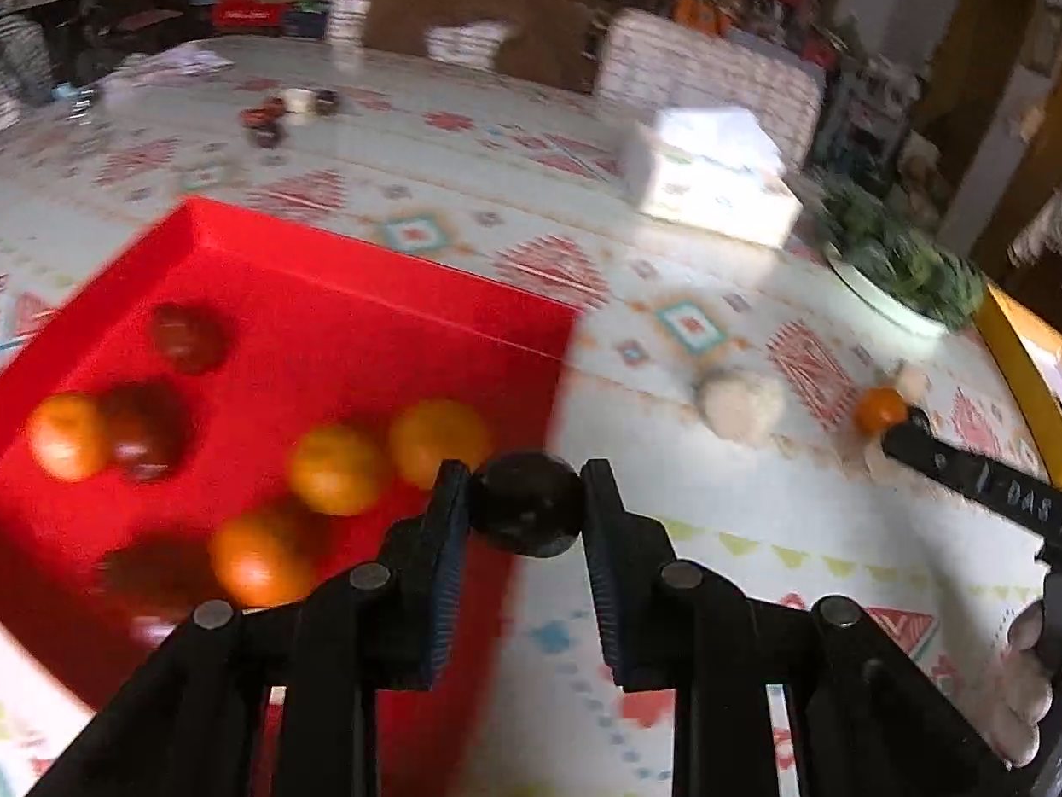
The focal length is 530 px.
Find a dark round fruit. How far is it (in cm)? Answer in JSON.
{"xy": [525, 503], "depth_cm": 10.8}
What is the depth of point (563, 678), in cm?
15.6
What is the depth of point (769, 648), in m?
0.06
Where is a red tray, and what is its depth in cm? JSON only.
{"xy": [374, 283], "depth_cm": 26.2}
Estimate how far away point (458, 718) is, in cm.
13.7
